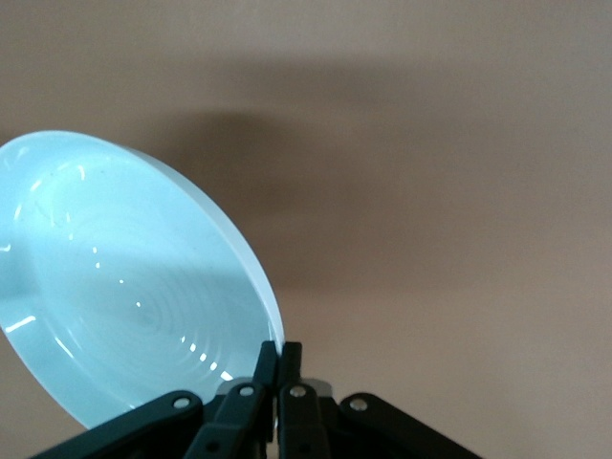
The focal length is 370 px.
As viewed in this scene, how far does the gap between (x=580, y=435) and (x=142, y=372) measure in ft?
2.428

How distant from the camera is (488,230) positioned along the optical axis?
418 millimetres

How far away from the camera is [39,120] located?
0.343 metres

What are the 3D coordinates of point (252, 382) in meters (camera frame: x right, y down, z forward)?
(-0.019, 0.051, 0.123)

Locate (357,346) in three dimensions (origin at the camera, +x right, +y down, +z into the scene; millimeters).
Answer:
(66, 156, 498)

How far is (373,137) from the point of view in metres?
0.362

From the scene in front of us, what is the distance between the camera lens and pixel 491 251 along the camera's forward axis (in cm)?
43.1

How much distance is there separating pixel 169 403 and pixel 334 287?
34.7 cm

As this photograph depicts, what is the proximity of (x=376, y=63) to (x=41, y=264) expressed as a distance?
295mm

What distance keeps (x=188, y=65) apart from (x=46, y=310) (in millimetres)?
231

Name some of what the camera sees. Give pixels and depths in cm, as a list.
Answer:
- plate (125, 287): 18.2 cm

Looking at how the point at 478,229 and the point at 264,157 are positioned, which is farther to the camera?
the point at 478,229

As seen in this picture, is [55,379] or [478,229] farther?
[478,229]

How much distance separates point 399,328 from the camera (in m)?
0.484

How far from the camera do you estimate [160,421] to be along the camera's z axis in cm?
10.2

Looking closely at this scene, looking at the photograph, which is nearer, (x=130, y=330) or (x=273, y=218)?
(x=130, y=330)

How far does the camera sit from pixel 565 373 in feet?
1.771

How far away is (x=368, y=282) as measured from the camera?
1.467 feet
